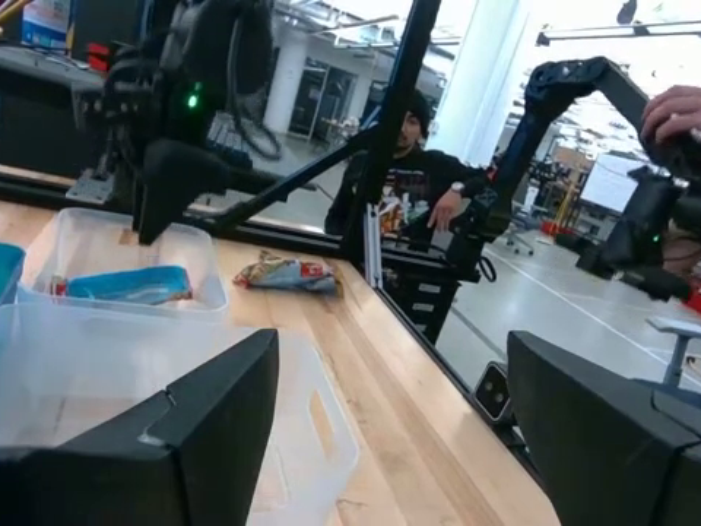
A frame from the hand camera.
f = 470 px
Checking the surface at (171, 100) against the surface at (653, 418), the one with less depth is the surface at (653, 418).
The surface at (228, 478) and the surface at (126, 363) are 31 centimeters apart.
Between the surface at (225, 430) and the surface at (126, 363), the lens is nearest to the surface at (225, 430).
